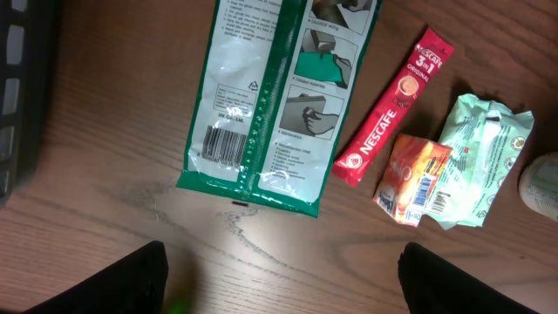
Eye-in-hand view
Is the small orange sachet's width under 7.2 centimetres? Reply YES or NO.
YES
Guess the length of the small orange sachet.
7.1 centimetres
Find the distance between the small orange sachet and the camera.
23.2 centimetres
